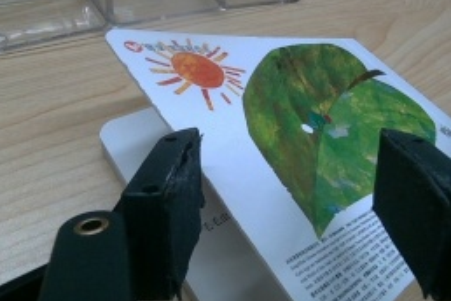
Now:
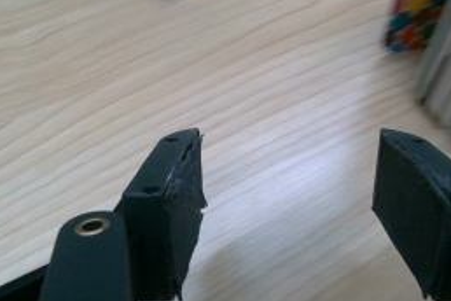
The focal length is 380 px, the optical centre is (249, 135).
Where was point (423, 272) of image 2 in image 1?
on the gripper
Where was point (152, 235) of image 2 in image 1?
on the gripper
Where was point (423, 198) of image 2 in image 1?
on the gripper
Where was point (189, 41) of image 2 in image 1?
out of view
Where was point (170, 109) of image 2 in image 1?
out of view
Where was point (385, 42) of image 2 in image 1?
hidden
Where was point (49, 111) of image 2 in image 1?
out of view
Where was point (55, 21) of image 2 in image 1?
out of view
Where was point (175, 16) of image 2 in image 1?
out of view
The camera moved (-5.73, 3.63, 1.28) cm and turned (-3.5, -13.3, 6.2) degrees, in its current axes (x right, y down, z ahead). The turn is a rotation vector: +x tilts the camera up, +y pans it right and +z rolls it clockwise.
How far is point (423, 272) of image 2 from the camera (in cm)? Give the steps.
Same point in image 1: it moves with the camera, so can't triangulate
Depth: about 7.3 cm
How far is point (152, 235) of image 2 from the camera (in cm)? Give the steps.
Same point in image 1: it moves with the camera, so can't triangulate
Depth: about 6.9 cm
